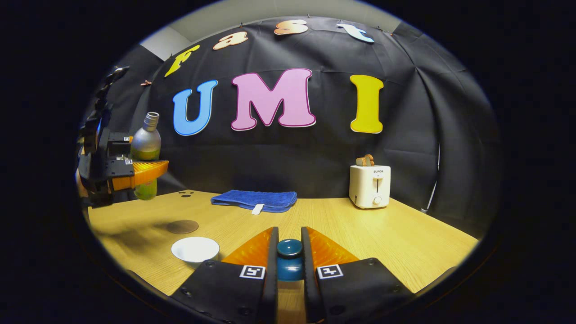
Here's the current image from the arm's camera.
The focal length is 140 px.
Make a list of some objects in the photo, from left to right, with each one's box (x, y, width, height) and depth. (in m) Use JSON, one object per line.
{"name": "blue letter U", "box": [173, 80, 44, 56], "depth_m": 0.621}
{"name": "blue towel", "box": [211, 190, 86, 23], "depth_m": 0.544}
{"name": "pink letter M", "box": [231, 68, 85, 63], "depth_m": 0.550}
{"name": "white toaster", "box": [349, 165, 42, 44], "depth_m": 0.432}
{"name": "yellow letter I", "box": [350, 75, 33, 59], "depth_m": 0.546}

